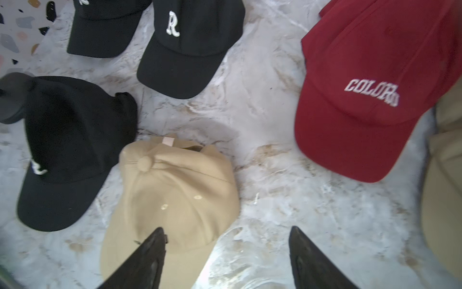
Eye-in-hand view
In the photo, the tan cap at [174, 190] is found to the left of the gripper.
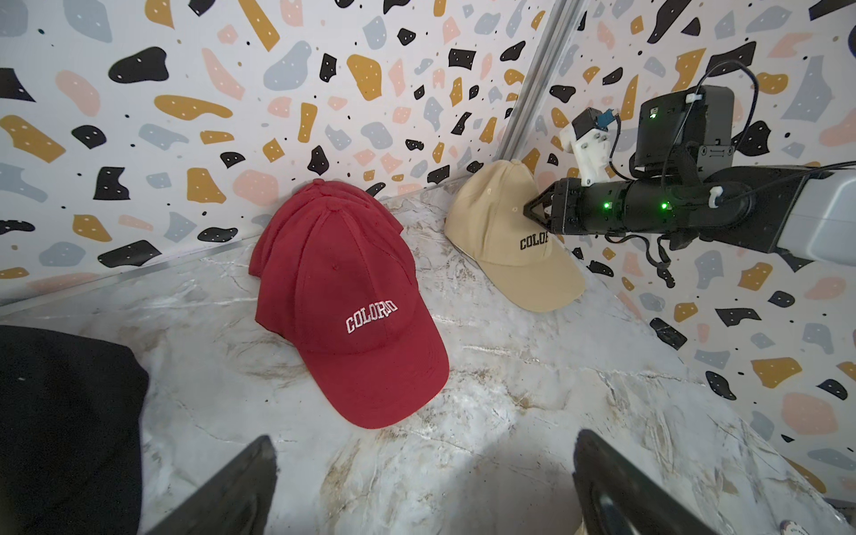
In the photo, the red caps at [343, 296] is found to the left of the gripper.
